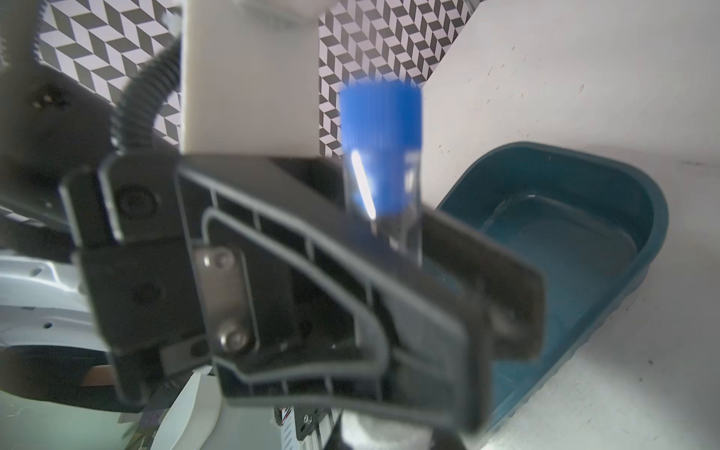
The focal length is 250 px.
Compute the norm of the vector from point <511, 28> to point <594, 44>.
(a) 104 millimetres (b) 561 millimetres (c) 183 millimetres (d) 320 millimetres

c

Is the distance from the camera to point <511, 28> smaller than the distance from the camera to point <558, 245>?
(a) Yes (b) No

b

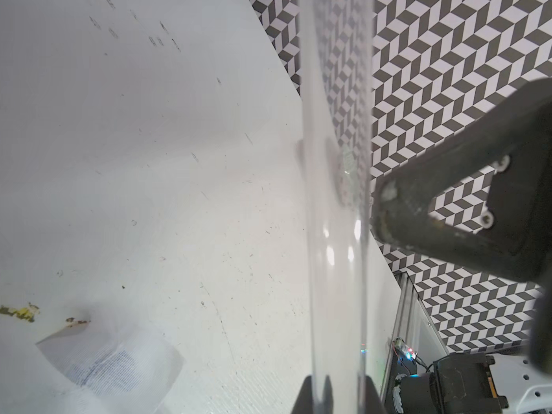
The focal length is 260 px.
Compute the norm of the vector from point <189, 189> to point <490, 338>.
(a) 702 millimetres (b) 401 millimetres

a

Is the distance from the camera to point <199, 32> smaller than the distance from the camera to point <189, 189>?
(a) Yes (b) No

b

